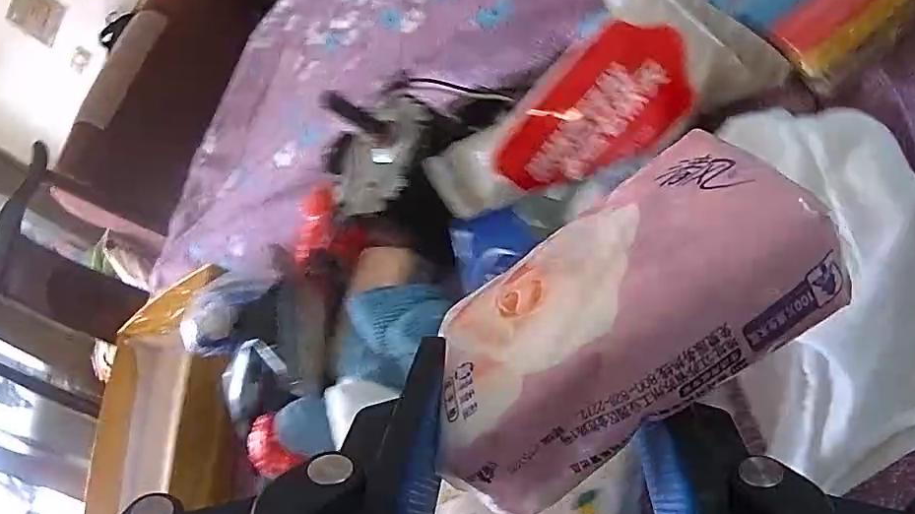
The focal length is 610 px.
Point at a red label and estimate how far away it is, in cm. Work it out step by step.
Pixel: (620, 93)
Edges: (517, 186), (682, 38)
Size in pixels = √((682 − 517)² + (186 − 38)²) = 222 px
Real size ≈ 7.8 cm
Distance from the camera = focal length × real size ÷ size in pixels = 610 × 7.8 ÷ 222 = 21.4 cm
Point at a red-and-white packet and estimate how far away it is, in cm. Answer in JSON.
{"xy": [670, 57], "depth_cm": 18.9}
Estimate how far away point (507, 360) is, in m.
0.10
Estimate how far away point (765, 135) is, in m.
0.17
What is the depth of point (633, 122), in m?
0.20
